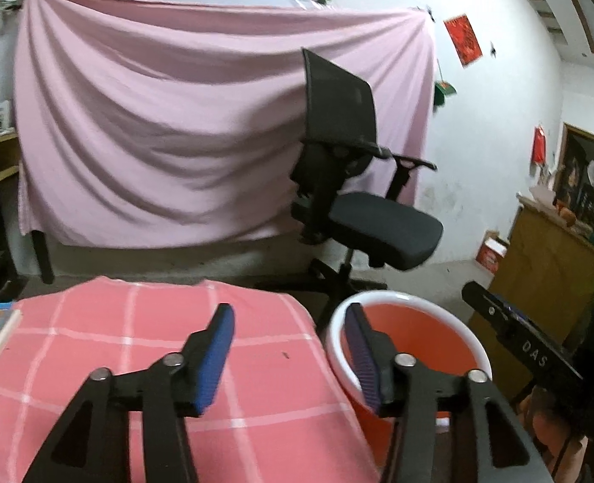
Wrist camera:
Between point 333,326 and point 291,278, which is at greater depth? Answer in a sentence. My answer is point 291,278.
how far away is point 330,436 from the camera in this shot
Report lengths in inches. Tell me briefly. Approximately 7.2 inches.
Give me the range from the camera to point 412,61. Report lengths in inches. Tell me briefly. About 36.9 inches.
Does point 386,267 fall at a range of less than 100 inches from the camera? yes
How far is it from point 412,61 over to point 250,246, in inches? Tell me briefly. Estimated: 46.9 inches.
